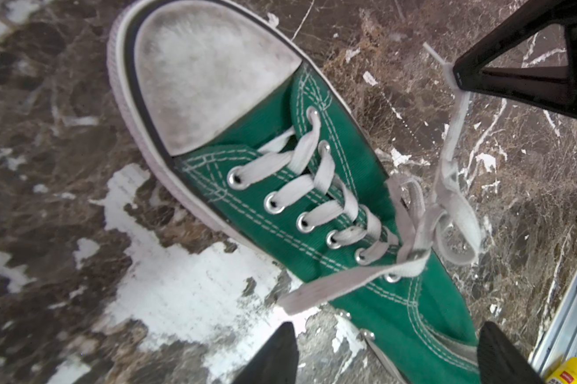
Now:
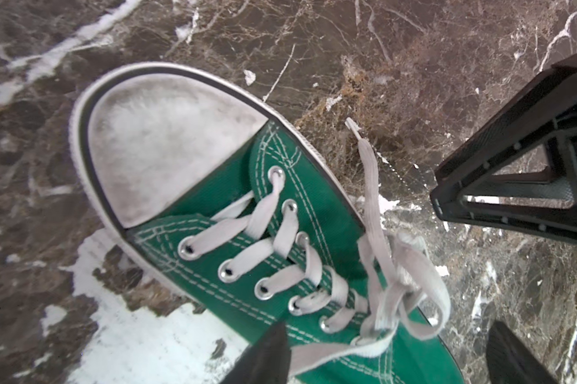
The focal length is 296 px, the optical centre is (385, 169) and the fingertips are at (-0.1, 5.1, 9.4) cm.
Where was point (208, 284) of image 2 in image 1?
[255, 214]
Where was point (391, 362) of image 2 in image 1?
[419, 290]
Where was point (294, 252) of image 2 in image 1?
[333, 189]
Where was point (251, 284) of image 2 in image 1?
[294, 217]
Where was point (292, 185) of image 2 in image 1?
[326, 127]
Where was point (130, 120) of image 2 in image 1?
[178, 44]
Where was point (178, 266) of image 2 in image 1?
[226, 195]
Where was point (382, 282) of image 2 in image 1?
[411, 220]
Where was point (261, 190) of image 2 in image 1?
[301, 127]
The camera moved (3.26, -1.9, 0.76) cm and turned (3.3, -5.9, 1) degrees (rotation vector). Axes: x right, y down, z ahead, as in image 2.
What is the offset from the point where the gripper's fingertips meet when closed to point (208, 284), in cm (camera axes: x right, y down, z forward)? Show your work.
In image 1: (255, 214)
Lens distortion: small
With the camera's turn undone = (255, 214) rotated by (-3.3, 5.9, -1) degrees = (290, 231)
Disparity in x = 290 − 208 = 82 px
Pixels from centre = 290 − 385 = -95 px
Depth = (focal length × move right − pixels from centre × move ahead) / disparity = (296 × 3.26 − (-95) × 0.76) / 82 = (964.96 − (-72.2)) / 82 = 1037.16 / 82 = 12.6 cm
Right of the camera ≈ -7.5 cm
Down from the camera ≈ 4.6 cm
Offset = (right, down, depth) − fingertips = (-7.5, 4.6, 12.6) − (-0.1, 5.1, 9.4) = (-7.4, -0.5, 3.2) cm
Is that point where the fingertips would close? no
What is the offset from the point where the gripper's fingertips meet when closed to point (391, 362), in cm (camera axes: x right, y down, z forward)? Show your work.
In image 1: (419, 290)
Lens distortion: small
With the camera's turn undone = (419, 290) rotated by (-3.3, 5.9, -1) degrees = (454, 312)
Disparity in x = 454 − 391 = 63 px
Pixels from centre = 454 − 385 = 69 px
Depth = (focal length × move right − pixels from centre × move ahead) / disparity = (296 × 3.26 − 69 × 0.76) / 63 = (964.96 − 52.44) / 63 = 912.52 / 63 = 14.5 cm
Right of the camera ≈ 0.3 cm
Down from the camera ≈ 8.9 cm
Offset = (right, down, depth) − fingertips = (0.3, 8.9, 14.5) − (-0.1, 5.1, 9.4) = (0.4, 3.8, 5.1) cm
Is that point where the fingertips would close? no
